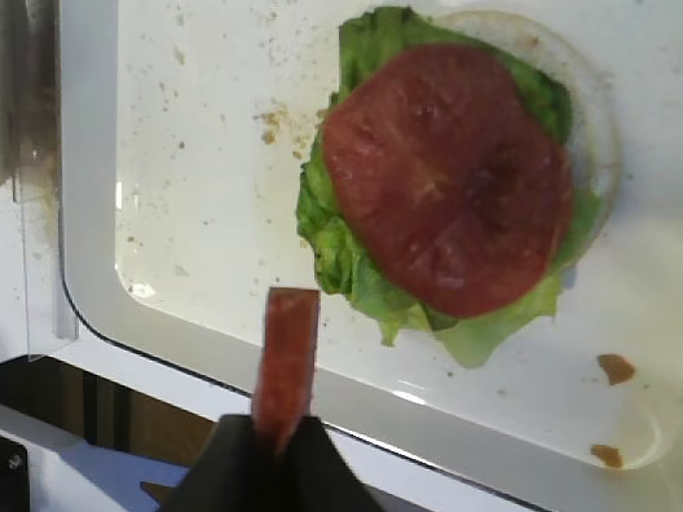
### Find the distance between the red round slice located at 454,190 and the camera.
7 inches

